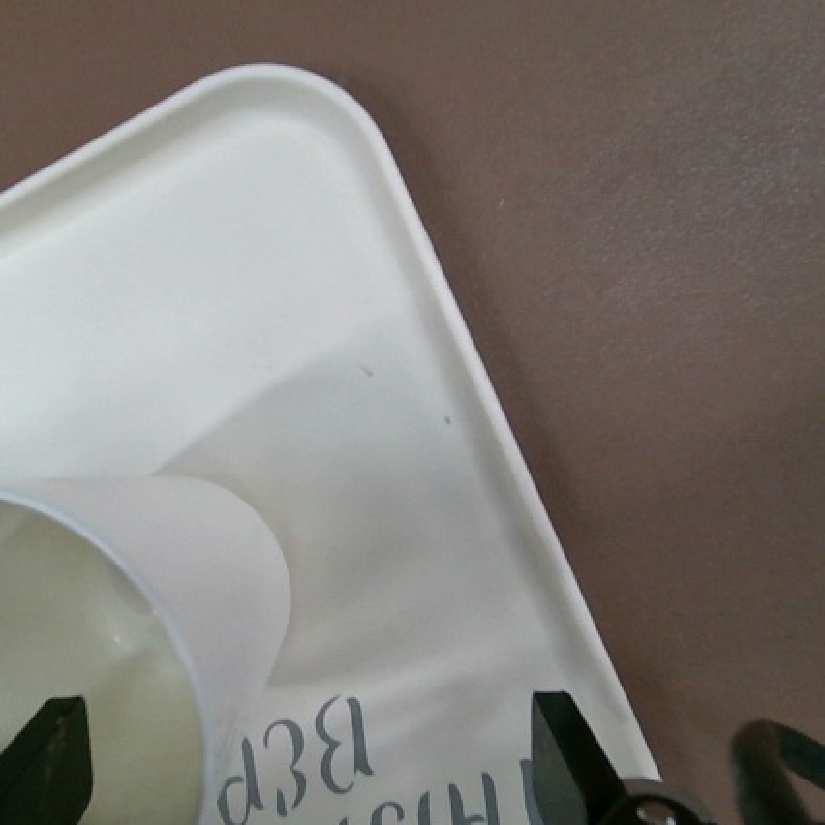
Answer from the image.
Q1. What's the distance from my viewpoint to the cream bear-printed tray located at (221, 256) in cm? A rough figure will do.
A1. 18

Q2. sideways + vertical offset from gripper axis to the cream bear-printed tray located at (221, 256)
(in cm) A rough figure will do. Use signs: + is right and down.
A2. -2, -10

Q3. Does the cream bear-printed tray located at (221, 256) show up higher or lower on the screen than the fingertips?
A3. higher

